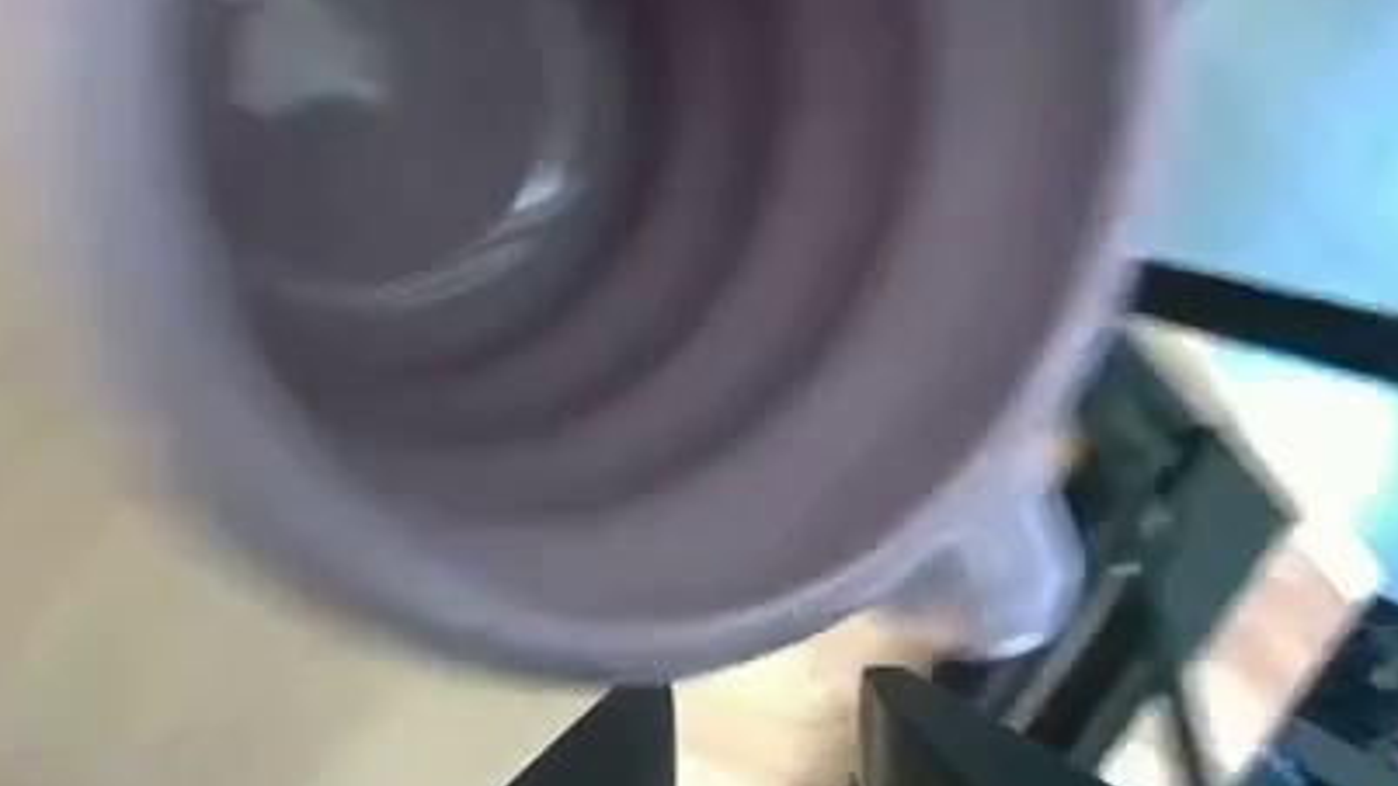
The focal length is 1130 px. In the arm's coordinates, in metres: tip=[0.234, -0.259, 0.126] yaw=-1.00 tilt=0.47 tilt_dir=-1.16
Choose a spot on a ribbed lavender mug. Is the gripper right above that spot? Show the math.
Ribbed lavender mug: at (579, 193)
Where the gripper would land: (468, 416)
Gap right in the picture ~ 0.017 m
Gap up in the picture ~ 0.036 m
Picture right, in the arm's axes = (cos(yaw), sin(yaw)) = (cos(-1.00), sin(-1.00)) = (0.540, -0.841)
Picture up, in the arm's axes = (-sin(yaw), cos(yaw)) = (0.841, 0.540)
Move = gap right * picture right + gap up * picture up = 0.017 * (0.540, -0.841) + 0.036 * (0.841, 0.540) = (0.039, 0.005) m
New position = tip + move = (0.234, -0.259) + (0.039, 0.005) = (0.273, -0.254) m
Length of the move = sqrt(0.039**2 + 0.005**2) = 0.039 m
Lined up (within 0.02 m)? 0.039 >= 0.02, so no
